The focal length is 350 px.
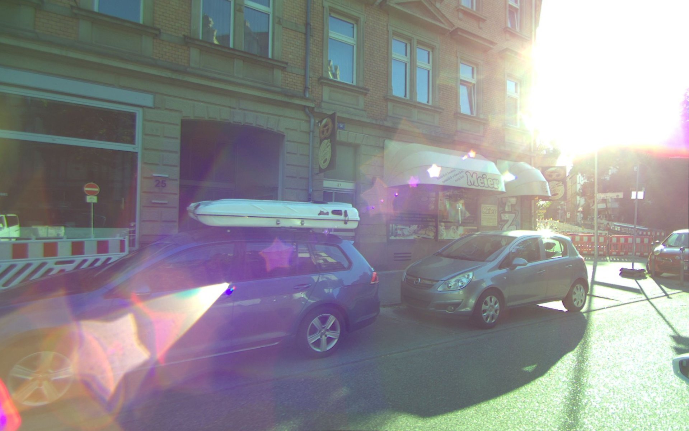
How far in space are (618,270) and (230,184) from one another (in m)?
13.4

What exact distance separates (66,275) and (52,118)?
25.0 ft

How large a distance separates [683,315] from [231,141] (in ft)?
42.0

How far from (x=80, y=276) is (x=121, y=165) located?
5.81 m

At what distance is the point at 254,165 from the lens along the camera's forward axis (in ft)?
37.8

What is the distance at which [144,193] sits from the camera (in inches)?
302

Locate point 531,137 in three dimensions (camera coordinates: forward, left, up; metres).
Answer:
(14.88, -7.77, 3.25)

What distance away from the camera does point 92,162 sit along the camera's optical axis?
11.4 metres

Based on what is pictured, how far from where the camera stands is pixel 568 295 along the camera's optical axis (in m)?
6.75

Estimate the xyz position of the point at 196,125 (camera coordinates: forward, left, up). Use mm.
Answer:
(11039, 4725, 2767)

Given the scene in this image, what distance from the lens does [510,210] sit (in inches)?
552

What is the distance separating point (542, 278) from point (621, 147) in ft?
213

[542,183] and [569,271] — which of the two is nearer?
[569,271]

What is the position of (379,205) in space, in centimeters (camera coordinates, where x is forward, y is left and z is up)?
(1082, -98, 37)

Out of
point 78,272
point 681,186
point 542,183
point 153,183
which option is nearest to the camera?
point 78,272

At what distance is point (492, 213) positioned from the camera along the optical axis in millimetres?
13521

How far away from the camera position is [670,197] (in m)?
33.8

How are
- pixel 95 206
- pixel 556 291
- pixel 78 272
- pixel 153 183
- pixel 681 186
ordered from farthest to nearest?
pixel 681 186 > pixel 95 206 > pixel 153 183 > pixel 556 291 > pixel 78 272

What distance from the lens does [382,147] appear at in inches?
425

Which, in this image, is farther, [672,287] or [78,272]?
[672,287]

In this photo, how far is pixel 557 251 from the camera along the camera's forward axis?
269 inches

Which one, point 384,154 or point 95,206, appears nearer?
point 384,154

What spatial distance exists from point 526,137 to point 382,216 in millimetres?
8056
